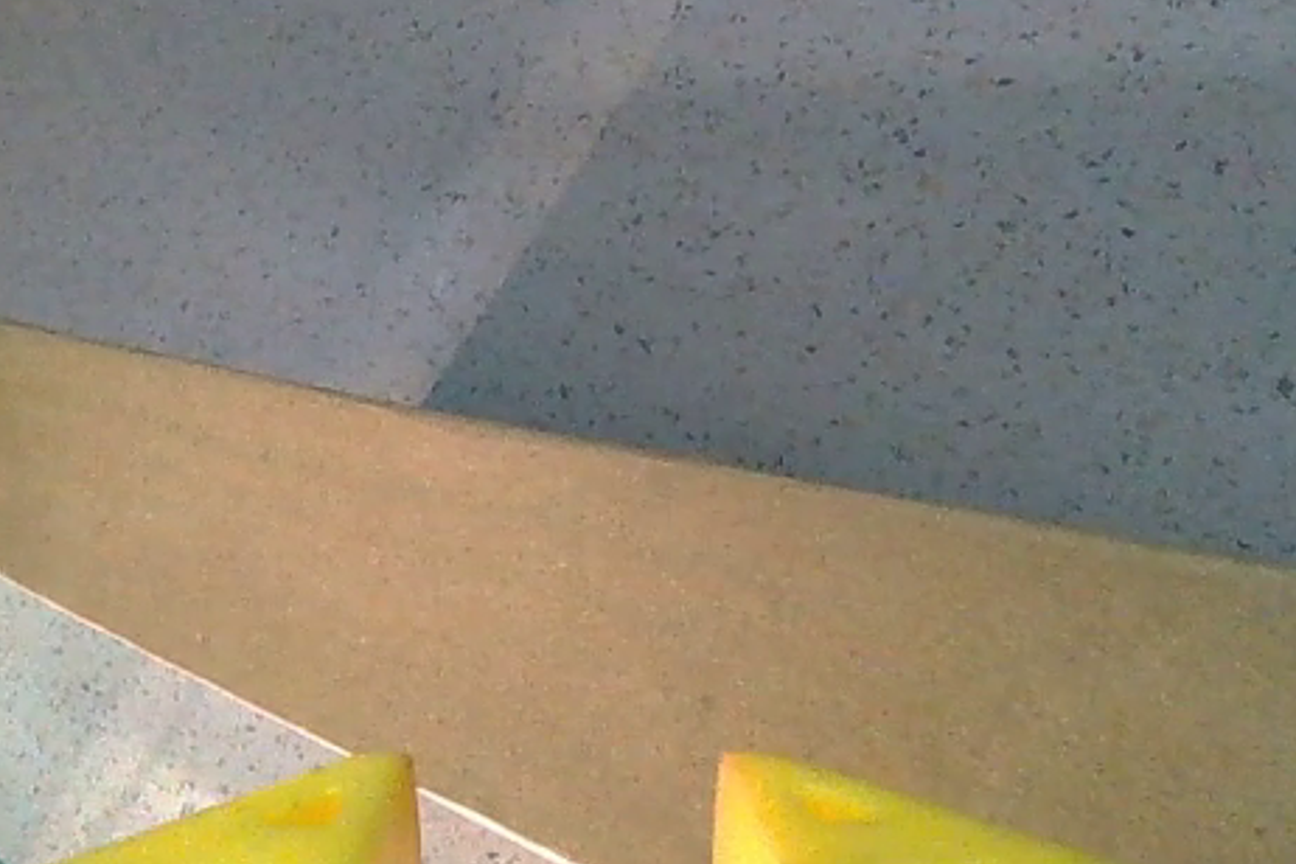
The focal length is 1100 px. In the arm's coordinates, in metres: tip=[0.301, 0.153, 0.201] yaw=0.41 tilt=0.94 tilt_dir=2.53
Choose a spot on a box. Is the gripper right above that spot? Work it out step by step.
Box: at (716, 612)
Spot straight below the gripper: (1064, 758)
Offset right in the picture ≈ -0.001 m
Offset up in the picture ≈ 0.018 m
Picture right, in the arm's axes = (cos(yaw), sin(yaw)) = (cos(0.41), sin(0.41)) = (0.917, 0.399)
Picture up, in the arm's axes = (-sin(yaw), cos(yaw)) = (-0.399, 0.917)
Move = offset right · picture right + offset up · picture up = -0.001 · (0.917, 0.399) + 0.018 · (-0.399, 0.917) = (-0.008, 0.016) m
New position = tip + move = (0.301, 0.153) + (-0.008, 0.016) = (0.293, 0.169) m
Length of the move = √((-0.008)² + 0.016²) = 0.018 m
Lined up (within 0.02 m)? 0.018 < 0.02, so yes
